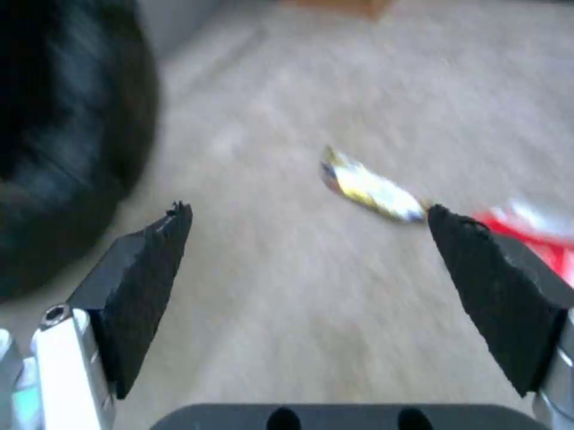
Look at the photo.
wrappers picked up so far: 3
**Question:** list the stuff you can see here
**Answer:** gripper fingers, shiny wrapper-like item, red and white item, big black object, pale floor

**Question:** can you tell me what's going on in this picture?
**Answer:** a gripper with two fingers is open above a pale floor, with a shiny gold and silver wrapper-like thing, something red and white, and a big black object nearby.

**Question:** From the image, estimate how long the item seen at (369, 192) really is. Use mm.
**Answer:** 196

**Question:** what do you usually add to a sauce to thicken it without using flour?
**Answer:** cornstarch mixed with cold water

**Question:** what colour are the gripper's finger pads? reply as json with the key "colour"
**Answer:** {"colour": "black"}

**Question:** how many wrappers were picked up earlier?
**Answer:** 3 wrappers were picked up earlier.

